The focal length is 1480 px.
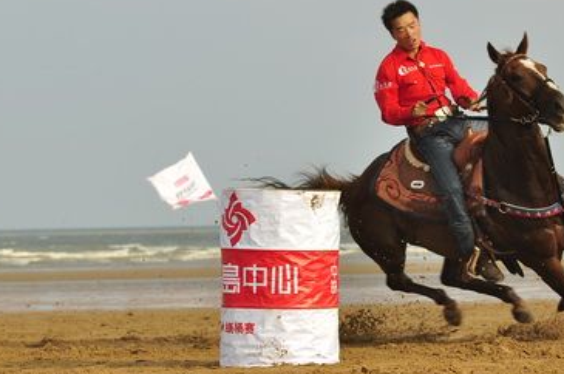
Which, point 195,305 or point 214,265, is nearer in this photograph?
point 195,305

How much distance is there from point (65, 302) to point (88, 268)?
1861cm

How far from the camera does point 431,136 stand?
12138 mm

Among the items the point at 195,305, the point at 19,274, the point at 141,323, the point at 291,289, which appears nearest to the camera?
the point at 291,289

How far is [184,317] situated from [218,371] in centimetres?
820

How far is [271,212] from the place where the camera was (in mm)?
10559

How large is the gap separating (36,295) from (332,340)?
16.8m

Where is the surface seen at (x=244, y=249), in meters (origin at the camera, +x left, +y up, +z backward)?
(0.26, -0.45, -10.55)

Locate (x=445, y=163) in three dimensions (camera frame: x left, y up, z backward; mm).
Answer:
(-1342, 196, -12049)

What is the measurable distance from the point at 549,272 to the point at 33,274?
29176 mm

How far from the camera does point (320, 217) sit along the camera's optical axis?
10.7 meters

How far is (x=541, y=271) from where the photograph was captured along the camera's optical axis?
1159 centimetres

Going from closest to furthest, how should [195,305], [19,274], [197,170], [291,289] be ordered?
[291,289], [195,305], [197,170], [19,274]

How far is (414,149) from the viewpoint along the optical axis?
12.4m

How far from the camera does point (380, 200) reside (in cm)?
1294

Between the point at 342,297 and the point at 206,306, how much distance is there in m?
2.64

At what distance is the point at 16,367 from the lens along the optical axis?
11638 mm

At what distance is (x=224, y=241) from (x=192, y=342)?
12.2 ft

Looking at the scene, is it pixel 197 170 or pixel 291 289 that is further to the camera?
pixel 197 170

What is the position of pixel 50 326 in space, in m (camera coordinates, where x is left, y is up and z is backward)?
(2.69, -1.63, -17.39)

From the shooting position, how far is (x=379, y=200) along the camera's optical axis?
13.0 metres

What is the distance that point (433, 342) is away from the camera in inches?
501
